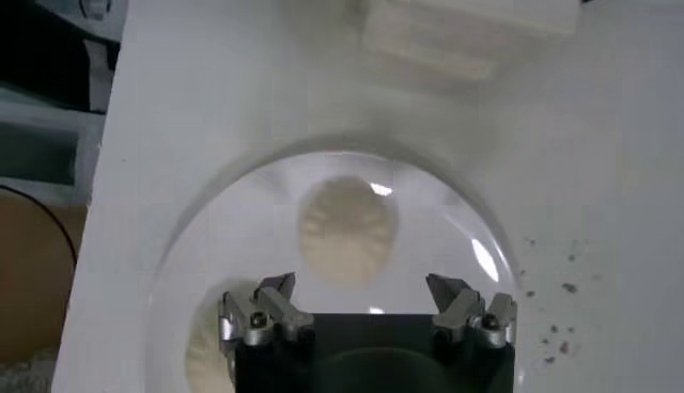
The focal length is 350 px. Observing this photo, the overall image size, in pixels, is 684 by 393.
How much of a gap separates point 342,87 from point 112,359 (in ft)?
1.017

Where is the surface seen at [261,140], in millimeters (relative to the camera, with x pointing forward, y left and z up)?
(317, 77, 52)

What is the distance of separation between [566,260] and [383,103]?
0.768ft

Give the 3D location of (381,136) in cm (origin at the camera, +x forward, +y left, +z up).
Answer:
(32.8, -3.3, 5.8)

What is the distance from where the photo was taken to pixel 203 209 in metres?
0.285

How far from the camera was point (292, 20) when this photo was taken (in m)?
0.329

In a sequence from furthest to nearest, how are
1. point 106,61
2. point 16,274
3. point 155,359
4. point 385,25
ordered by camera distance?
point 16,274 > point 106,61 > point 155,359 > point 385,25

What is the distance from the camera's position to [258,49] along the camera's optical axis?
1.061 feet

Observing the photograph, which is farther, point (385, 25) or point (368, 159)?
point (368, 159)

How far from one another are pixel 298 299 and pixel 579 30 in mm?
389

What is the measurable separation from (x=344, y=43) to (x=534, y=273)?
28.6 centimetres

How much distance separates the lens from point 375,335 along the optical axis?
0.493 ft

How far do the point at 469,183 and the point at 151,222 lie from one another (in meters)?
0.291

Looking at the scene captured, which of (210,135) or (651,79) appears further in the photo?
(651,79)

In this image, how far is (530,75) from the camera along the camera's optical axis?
34.9 centimetres

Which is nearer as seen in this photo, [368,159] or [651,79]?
[368,159]

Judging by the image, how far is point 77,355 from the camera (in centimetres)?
28.9

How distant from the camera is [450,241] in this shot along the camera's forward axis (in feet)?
1.036

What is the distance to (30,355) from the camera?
95.1 centimetres

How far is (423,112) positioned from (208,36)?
0.212 metres

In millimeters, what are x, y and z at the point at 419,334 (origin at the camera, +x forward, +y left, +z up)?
(152, -32, -59)

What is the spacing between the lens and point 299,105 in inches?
12.72

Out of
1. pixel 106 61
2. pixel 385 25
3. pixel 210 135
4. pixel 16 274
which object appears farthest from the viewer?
pixel 16 274
